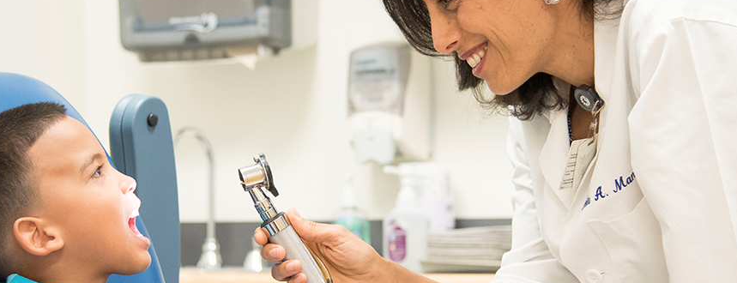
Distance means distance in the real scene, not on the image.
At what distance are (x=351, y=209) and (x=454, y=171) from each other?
0.31 metres

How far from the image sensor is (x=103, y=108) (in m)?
2.52

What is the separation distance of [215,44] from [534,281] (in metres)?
1.22

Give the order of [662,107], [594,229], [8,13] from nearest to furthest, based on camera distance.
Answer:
[662,107] < [594,229] < [8,13]

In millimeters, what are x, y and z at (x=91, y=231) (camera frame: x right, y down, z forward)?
(-307, 100, 897)

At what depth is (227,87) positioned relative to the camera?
2441 mm

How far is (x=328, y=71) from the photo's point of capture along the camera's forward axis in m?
2.38

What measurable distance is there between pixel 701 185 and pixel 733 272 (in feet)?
0.29

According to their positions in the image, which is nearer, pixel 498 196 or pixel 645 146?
pixel 645 146

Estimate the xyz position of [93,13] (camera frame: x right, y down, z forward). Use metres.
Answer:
(-0.86, -0.40, 2.54)

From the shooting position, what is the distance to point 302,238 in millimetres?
1084

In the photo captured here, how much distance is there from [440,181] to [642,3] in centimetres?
132

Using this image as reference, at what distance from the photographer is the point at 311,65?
94.3 inches

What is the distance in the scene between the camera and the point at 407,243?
2.11 m

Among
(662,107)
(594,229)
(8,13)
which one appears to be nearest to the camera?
(662,107)

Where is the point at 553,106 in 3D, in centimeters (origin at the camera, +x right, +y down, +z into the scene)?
(27, -5, 123)

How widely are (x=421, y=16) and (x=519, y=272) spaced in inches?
16.6

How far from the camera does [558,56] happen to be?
1114mm

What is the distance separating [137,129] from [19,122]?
0.22 metres

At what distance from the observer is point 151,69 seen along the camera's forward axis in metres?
2.49

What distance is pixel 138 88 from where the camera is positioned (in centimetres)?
250

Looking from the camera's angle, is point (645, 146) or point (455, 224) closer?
point (645, 146)

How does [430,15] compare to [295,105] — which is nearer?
[430,15]
